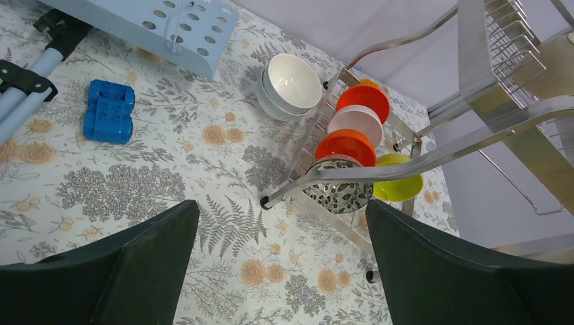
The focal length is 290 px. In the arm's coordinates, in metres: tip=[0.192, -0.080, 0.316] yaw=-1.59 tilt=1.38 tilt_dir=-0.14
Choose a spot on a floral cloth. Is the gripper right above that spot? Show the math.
Floral cloth: pixel (202, 177)
Where the gripper would land: (161, 268)
Offset right in the image: about 0.037 m
Offset up in the image: about 0.143 m
Image right, in the arm's axes = (cos(yaw), sin(yaw)) = (cos(-1.59), sin(-1.59)) = (-0.019, -1.000)
Image up, in the arm's axes = (-sin(yaw), cos(yaw)) = (1.000, -0.019)
Move = offset right * image right + offset up * image up = 0.037 * (-0.019, -1.000) + 0.143 * (1.000, -0.019) = (0.142, -0.040) m
Target = tip + move = (0.192, -0.080) + (0.142, -0.040) = (0.334, -0.120) m
Distance to move = sqrt(0.142^2 + (-0.040)^2) = 0.148 m
Lined up (within 0.02 m)? 0.148 >= 0.02, so no
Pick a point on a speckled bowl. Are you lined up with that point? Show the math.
Speckled bowl: pixel (340, 191)
Where the gripper would land: (161, 268)
Offset right in the image: about 0.275 m
Offset up in the image: about 0.147 m
Image right, in the arm's axes = (cos(yaw), sin(yaw)) = (cos(-1.59), sin(-1.59)) = (-0.019, -1.000)
Image up, in the arm's axes = (-sin(yaw), cos(yaw)) = (1.000, -0.019)
Move = offset right * image right + offset up * image up = 0.275 * (-0.019, -1.000) + 0.147 * (1.000, -0.019) = (0.142, -0.278) m
Target = tip + move = (0.192, -0.080) + (0.142, -0.278) = (0.334, -0.358) m
Distance to move = sqrt(0.142^2 + (-0.278)^2) = 0.312 m
Lined up (within 0.02 m)? 0.312 >= 0.02, so no
